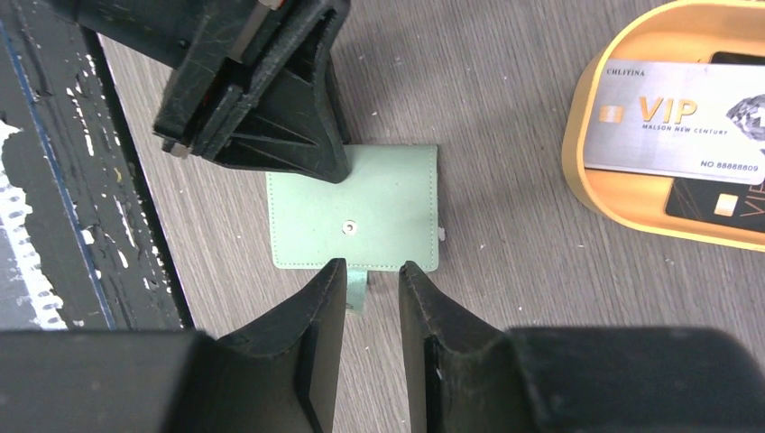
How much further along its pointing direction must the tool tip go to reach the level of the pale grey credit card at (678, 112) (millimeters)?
About 86 millimeters, forward only.
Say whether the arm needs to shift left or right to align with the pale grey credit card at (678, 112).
Right, no doubt.
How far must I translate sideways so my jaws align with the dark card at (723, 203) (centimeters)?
Roughly 18.3 centimeters to the right.
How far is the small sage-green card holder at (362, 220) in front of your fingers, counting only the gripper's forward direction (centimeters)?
Approximately 7.0 centimeters.
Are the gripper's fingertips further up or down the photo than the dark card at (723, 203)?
The gripper's fingertips are further down in the photo.
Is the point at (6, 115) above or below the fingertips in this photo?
The point at (6, 115) appears above the fingertips in the photo.
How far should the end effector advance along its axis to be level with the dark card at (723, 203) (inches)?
Close to 2.1 inches.
